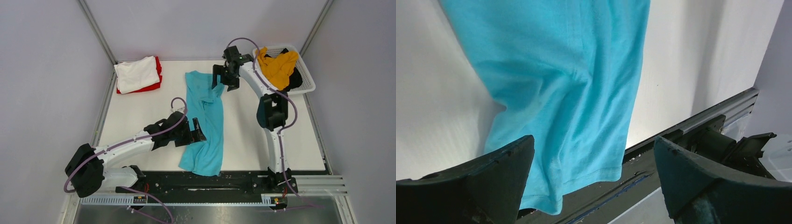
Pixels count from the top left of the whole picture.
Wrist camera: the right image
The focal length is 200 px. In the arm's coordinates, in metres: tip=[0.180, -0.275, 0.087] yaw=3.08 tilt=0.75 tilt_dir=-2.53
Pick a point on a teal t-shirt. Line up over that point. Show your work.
Teal t-shirt: pixel (573, 93)
Where the gripper would land: (547, 103)
Error right in the picture ≈ 0.029 m
Error up in the picture ≈ 0.007 m
Picture right, in the arm's axes = (cos(yaw), sin(yaw)) = (cos(3.08), sin(3.08)) = (-0.998, 0.062)
Picture up, in the arm's axes = (-sin(yaw), cos(yaw)) = (-0.062, -0.998)
Move = error right × picture right + error up × picture up = 0.029 × (-0.998, 0.062) + 0.007 × (-0.062, -0.998) = (-0.029, -0.005) m
Target = tip + move = (0.180, -0.275) + (-0.029, -0.005) = (0.151, -0.280) m
Length of the move = √((-0.029)² + (-0.005)²) = 0.029 m
Lined up before the move (within 0.02 m)? 0.029 ≥ 0.02, so no
